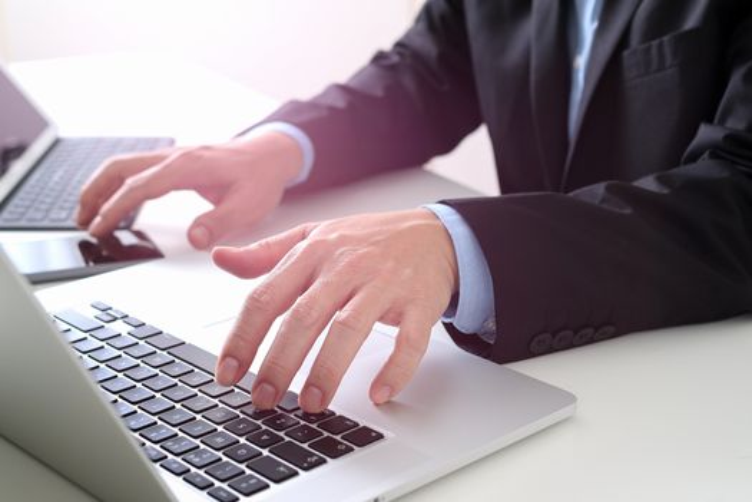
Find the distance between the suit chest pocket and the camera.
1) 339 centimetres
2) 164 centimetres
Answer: 2
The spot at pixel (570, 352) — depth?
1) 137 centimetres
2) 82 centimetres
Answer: 1
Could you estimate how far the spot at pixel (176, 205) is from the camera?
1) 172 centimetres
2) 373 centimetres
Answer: 1
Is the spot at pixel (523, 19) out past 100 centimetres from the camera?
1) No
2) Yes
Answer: 2
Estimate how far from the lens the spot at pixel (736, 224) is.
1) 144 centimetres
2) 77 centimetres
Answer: 1
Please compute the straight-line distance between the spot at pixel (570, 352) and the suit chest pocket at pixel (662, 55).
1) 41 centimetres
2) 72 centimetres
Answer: 1
